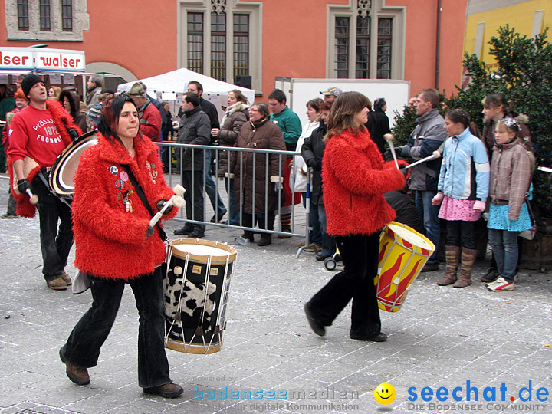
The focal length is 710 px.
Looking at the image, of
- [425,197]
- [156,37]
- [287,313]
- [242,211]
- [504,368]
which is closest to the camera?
[504,368]

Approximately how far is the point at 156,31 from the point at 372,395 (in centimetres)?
2122

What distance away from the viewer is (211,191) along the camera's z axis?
9812 mm

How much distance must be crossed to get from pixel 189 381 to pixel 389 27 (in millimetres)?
24409

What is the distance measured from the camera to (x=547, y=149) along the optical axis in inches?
292

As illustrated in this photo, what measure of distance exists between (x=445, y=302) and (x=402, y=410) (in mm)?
2550

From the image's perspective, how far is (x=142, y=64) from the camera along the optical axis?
936 inches

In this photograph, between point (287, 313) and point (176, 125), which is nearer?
point (287, 313)

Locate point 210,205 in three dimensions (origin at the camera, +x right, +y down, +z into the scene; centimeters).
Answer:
(-104, -3, 1129)

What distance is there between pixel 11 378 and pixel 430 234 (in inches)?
182

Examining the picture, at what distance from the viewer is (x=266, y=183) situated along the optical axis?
8875mm

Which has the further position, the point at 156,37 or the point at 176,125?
the point at 156,37

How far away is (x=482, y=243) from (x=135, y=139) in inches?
198

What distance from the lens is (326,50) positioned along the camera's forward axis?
84.1 ft

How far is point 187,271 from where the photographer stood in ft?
13.6

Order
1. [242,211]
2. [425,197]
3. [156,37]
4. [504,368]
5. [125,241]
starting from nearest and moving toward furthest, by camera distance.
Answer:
1. [125,241]
2. [504,368]
3. [425,197]
4. [242,211]
5. [156,37]

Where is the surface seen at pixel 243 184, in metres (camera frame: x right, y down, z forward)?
(-0.42, -0.29, 9.12)

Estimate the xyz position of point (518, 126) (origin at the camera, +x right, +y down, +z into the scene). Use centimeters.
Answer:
(235, -78, 690)

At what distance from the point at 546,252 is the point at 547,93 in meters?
1.70

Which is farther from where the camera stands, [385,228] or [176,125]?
[176,125]

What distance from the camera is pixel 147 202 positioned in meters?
4.23

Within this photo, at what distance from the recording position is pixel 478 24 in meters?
9.34

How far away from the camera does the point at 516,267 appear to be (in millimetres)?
7164
